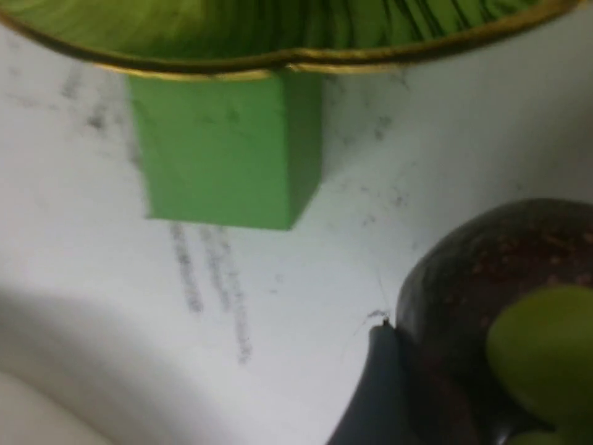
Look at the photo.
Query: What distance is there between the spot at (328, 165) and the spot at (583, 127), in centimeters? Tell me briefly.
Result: Going straight from the spot at (328, 165) to the spot at (583, 127) covers 6.9cm.
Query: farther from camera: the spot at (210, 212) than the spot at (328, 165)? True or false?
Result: False.
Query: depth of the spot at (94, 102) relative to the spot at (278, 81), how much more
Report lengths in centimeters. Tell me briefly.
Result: With the spot at (278, 81) set to zero depth, the spot at (94, 102) sits at 5.7cm.
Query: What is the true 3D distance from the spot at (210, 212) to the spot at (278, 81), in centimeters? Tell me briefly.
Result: The distance separating the spot at (210, 212) and the spot at (278, 81) is roughly 3.7cm.
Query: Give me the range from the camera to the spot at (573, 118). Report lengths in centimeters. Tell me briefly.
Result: The spot at (573, 118) has a depth from the camera of 14.4cm.
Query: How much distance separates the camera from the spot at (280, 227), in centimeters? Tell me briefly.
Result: The estimated depth of the spot at (280, 227) from the camera is 13.3cm.
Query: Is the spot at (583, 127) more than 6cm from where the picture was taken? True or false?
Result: True.
